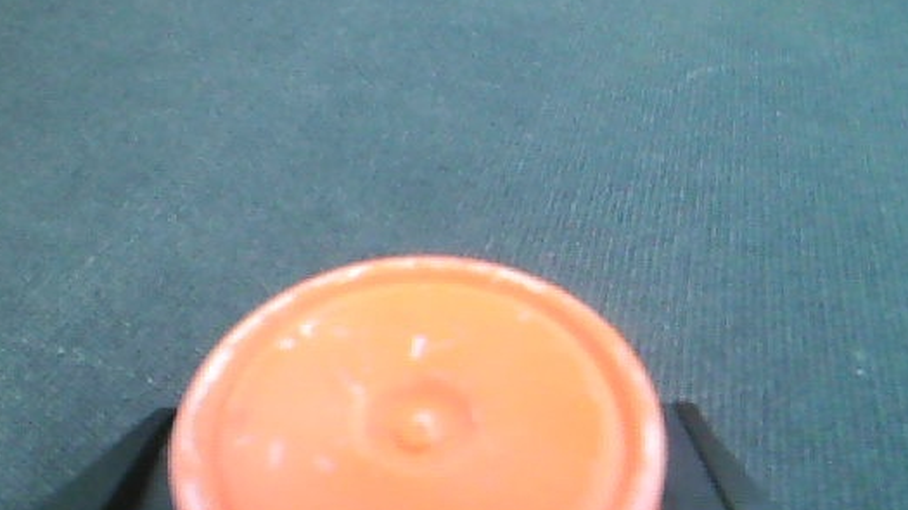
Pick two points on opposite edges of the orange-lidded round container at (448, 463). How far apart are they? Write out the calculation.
Physical size ≈ 4.4 cm
Opposite edges: (170, 463), (663, 463)
Apparent size = 663 - 170 = 493 px
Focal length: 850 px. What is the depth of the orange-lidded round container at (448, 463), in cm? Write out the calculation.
Distance from the camera = focal length × physical size / apparent size = 850 × 4.4 / 493 = 7.6 cm
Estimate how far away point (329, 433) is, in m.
0.080
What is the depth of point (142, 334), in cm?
18.8
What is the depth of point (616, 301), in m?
0.212
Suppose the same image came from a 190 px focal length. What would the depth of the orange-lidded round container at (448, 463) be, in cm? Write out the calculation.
Distance from the camera = focal length × physical size / apparent size = 190 × 4.4 / 493 = 1.7 cm
